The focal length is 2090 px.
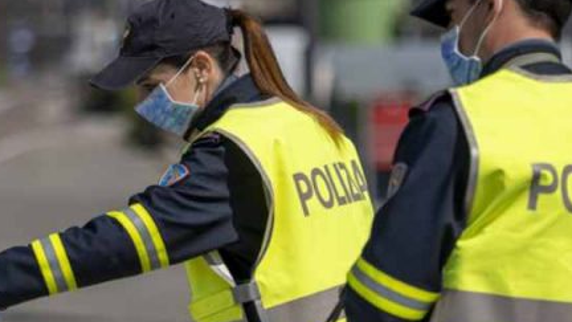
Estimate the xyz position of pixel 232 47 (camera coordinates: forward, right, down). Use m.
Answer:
(4.62, -0.12, -0.25)

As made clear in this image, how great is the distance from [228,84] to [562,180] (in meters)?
1.15

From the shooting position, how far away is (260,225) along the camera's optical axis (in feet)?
14.2

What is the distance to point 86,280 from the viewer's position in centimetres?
442

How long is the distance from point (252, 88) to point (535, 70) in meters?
0.98

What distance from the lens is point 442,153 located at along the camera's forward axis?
3.51 meters

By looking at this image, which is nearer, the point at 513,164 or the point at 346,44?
the point at 513,164

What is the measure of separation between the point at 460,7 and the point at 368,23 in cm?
4703

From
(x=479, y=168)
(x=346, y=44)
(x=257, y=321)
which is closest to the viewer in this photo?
(x=479, y=168)

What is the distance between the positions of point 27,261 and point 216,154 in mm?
470

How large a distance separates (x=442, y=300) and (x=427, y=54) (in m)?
25.1

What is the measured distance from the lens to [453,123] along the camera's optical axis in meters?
3.53

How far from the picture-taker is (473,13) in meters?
3.81

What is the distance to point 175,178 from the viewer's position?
4.35 metres

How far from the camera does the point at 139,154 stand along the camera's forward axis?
45.6 m

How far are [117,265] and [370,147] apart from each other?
20.1 meters

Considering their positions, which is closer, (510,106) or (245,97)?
(510,106)

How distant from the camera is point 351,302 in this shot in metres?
3.63

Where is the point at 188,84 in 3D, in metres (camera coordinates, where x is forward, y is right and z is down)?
(4.57, -0.21, -0.17)

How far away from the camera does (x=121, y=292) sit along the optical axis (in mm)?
18748

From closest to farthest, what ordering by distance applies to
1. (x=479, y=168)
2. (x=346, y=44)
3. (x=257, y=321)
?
(x=479, y=168) < (x=257, y=321) < (x=346, y=44)

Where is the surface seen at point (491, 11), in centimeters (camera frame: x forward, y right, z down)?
(378, 37, -27)
